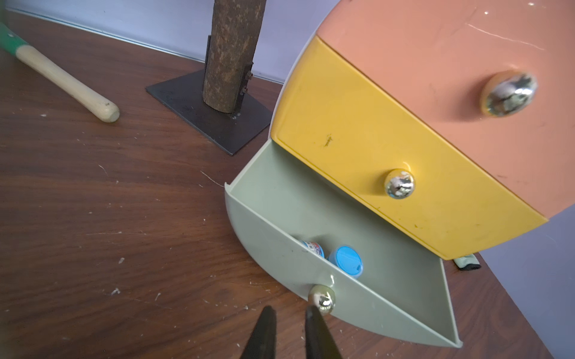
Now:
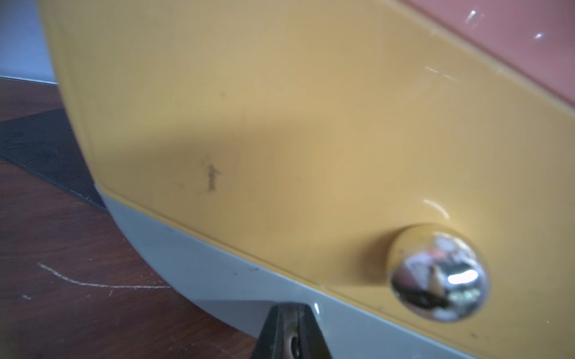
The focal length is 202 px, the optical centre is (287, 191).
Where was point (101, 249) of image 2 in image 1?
[225, 170]
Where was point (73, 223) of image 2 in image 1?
[209, 153]
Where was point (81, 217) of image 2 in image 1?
[212, 150]
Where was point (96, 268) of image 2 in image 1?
[225, 178]
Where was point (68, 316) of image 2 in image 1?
[218, 197]
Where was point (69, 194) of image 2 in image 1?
[203, 135]
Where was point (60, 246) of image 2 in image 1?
[207, 164]
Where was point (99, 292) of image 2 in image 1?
hidden
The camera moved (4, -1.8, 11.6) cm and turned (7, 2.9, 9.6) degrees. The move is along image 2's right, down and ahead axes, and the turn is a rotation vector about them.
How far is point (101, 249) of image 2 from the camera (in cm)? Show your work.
In image 1: (225, 170)
Lens distortion: small
With the camera's turn undone = (225, 170) rotated by (-7, -2.9, -9.6) degrees = (213, 206)
Shift in x = 213 - 101 = 112 px
Pixels from centre = 213 - 287 = -74 px
Depth = (focal length · move right - pixels from centre · move ahead) / shift = (202 · 4 - (-74) · 11.6) / 112 = (808 - (-858.4)) / 112 = 1666.4 / 112 = 14.9 cm
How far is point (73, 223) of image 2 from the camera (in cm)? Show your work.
In image 1: (209, 153)
Lens distortion: small
With the camera's turn undone = (209, 153) rotated by (-7, -2.9, -9.6) degrees = (195, 192)
Shift in x = 195 - 73 = 122 px
Pixels from centre = 195 - 287 = -92 px
Depth = (focal length · move right - pixels from centre · move ahead) / shift = (202 · 4 - (-92) · 11.6) / 122 = (808 - (-1067.2)) / 122 = 1875.2 / 122 = 15.4 cm
